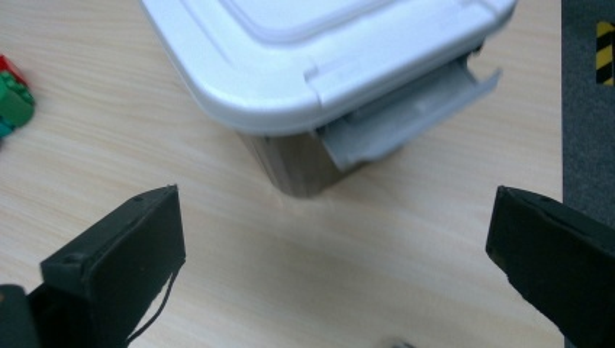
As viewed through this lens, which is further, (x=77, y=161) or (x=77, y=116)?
(x=77, y=116)

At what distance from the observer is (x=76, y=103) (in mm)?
303

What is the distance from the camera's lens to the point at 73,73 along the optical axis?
0.324m

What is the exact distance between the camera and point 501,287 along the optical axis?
0.671 ft

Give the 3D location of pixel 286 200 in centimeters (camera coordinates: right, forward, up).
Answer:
(-1.6, 24.2, -2.1)

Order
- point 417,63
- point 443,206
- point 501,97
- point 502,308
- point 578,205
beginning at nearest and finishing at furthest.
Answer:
point 417,63 → point 502,308 → point 443,206 → point 501,97 → point 578,205

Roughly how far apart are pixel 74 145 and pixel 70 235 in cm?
8.7

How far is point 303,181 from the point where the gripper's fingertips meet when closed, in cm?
10.4

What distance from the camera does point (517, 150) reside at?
25.3 centimetres

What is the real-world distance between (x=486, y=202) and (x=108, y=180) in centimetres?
30.0

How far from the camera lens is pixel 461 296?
203 millimetres

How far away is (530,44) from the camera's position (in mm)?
311

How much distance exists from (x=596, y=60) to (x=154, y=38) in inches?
57.90

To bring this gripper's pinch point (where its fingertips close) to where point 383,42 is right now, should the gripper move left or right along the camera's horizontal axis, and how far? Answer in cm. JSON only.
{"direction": "right", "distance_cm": 2.4}

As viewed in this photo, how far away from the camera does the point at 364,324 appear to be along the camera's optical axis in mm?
199

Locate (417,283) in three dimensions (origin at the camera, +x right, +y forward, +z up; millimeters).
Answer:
(73, 209, -73)

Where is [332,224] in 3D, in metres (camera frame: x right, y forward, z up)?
(0.019, 0.232, -0.037)

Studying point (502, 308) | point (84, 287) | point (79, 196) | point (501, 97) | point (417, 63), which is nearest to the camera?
point (84, 287)

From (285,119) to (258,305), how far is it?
0.139 m

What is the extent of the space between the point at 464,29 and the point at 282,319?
0.190 metres

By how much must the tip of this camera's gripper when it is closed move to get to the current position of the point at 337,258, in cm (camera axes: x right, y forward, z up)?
(1.2, 10.7, -5.3)

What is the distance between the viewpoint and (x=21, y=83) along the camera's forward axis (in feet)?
1.007

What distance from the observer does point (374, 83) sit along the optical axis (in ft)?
0.417

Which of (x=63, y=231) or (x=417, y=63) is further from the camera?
(x=63, y=231)

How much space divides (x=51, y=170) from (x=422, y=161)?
0.311 metres

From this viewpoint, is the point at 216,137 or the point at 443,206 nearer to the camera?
the point at 443,206

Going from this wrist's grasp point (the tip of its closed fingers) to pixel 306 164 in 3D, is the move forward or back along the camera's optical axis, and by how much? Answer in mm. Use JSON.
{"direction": "forward", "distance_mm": 81}
